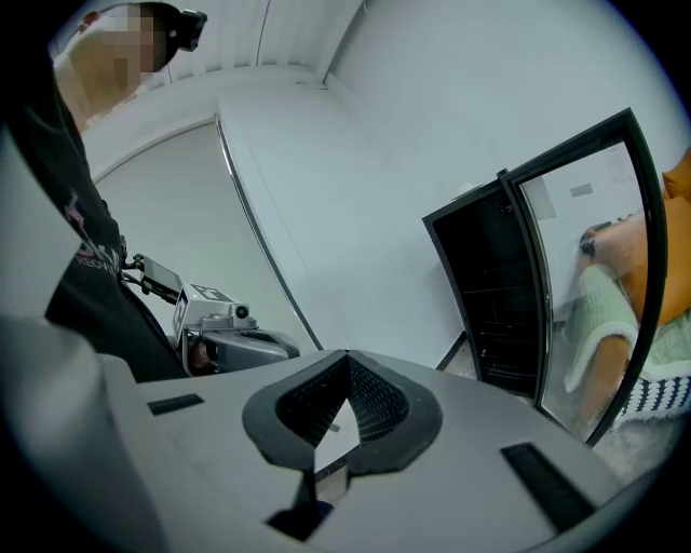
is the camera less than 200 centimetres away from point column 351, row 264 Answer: yes
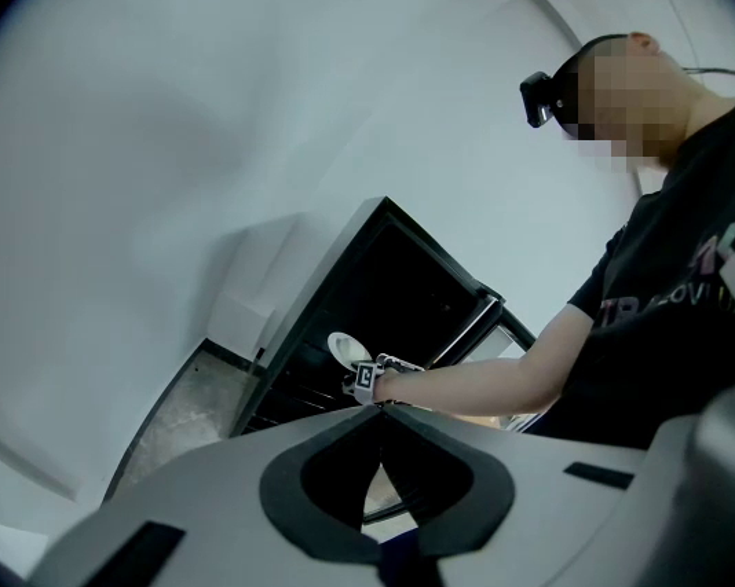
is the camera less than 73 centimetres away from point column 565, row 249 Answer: no
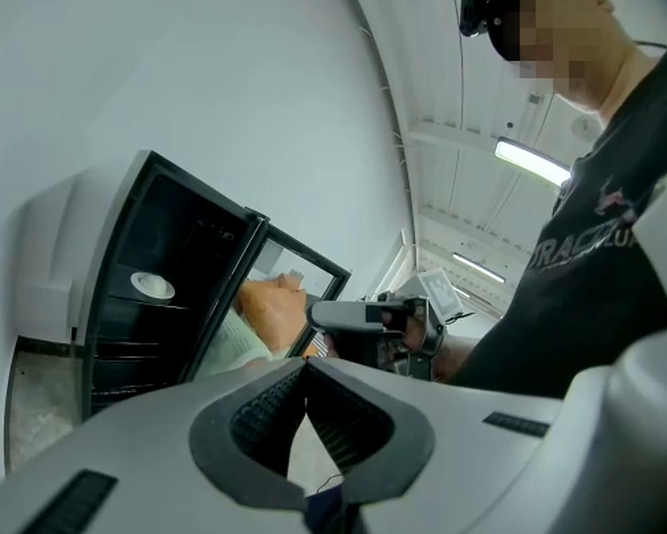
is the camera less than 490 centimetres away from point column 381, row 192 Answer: yes
